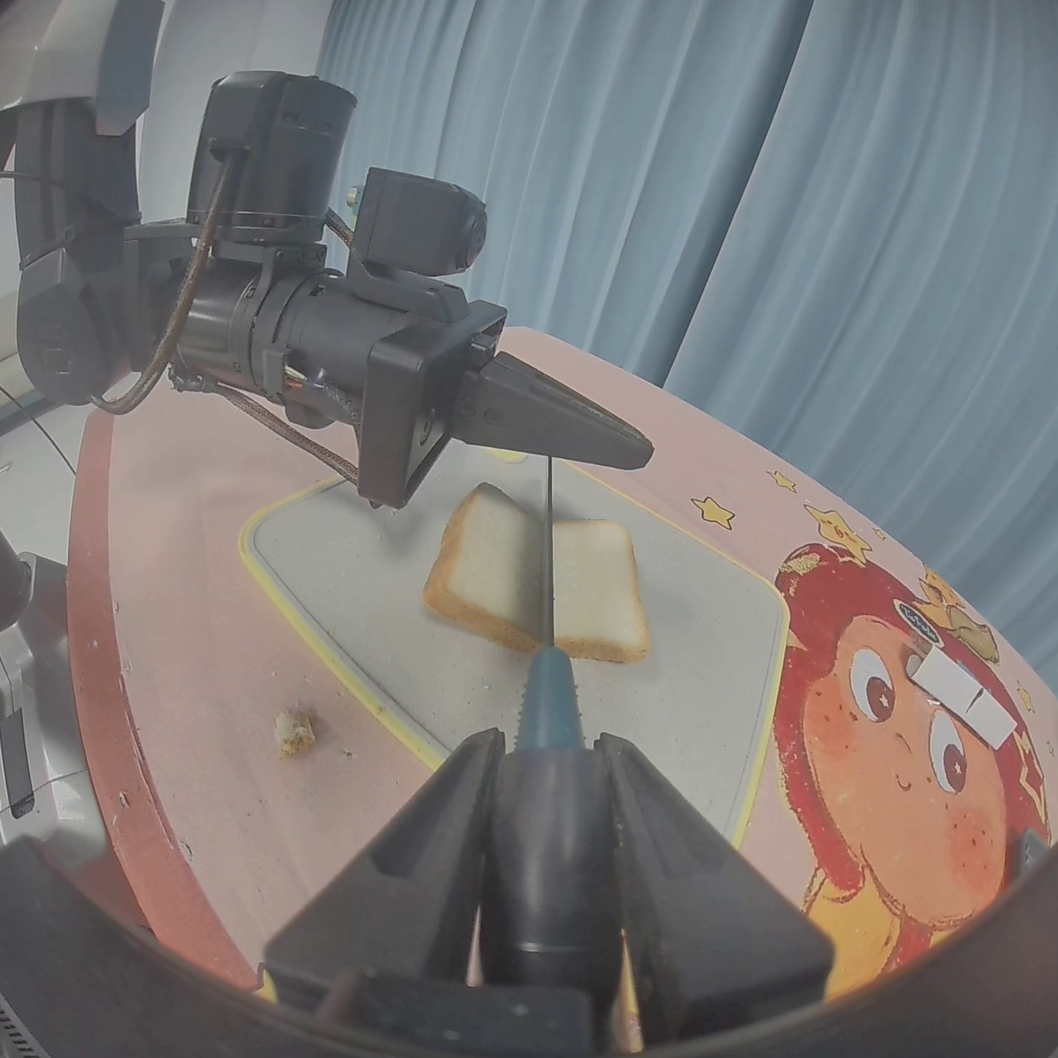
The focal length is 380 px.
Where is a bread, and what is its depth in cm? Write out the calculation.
Pixel: (594, 588)
Edge pixels: (554, 591), (639, 590)
Size in pixels = √((639 − 554)² + (591 − 590)²) = 85 px
Physical size ≈ 3.8 cm
Depth = focal length × physical size ÷ size in pixels = 380 × 3.8 ÷ 85 = 17.0 cm
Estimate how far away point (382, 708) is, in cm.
12.2
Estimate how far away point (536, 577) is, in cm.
16.7
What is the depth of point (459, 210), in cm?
8.7
